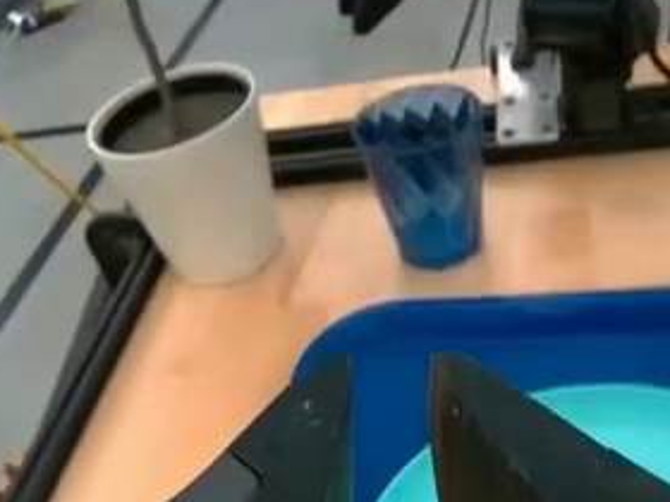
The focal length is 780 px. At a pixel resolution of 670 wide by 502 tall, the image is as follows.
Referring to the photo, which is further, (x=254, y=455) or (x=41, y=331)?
(x=41, y=331)

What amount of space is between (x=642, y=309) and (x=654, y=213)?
0.370 feet

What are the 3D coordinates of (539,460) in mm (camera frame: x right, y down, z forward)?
(19, 19, 72)

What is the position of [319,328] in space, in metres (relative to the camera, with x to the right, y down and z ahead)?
(-0.011, 0.056, 0.554)

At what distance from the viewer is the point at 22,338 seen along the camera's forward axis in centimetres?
196.7

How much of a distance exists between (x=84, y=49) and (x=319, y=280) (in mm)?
3202

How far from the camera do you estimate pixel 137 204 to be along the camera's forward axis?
0.567 metres

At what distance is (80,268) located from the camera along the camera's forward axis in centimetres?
214.5

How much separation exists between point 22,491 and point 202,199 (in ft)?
0.735

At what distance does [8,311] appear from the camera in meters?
2.071

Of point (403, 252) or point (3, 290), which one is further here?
point (3, 290)

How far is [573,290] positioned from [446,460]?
0.451 m

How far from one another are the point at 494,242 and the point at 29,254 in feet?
6.407

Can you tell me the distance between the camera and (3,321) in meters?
2.039

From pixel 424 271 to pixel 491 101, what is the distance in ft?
0.709

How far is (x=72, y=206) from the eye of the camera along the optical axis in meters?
2.419

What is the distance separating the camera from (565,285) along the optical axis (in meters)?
0.531

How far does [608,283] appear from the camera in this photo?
0.524m

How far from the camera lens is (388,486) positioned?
44.1 centimetres

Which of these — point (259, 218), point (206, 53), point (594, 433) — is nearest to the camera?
point (594, 433)

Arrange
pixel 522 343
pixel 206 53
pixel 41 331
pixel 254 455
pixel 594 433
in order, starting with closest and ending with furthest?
pixel 254 455
pixel 594 433
pixel 522 343
pixel 41 331
pixel 206 53

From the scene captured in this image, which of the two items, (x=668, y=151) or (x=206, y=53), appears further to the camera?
(x=206, y=53)

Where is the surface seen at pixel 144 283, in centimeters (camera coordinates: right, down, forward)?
(-15.3, 2.6, 62.3)
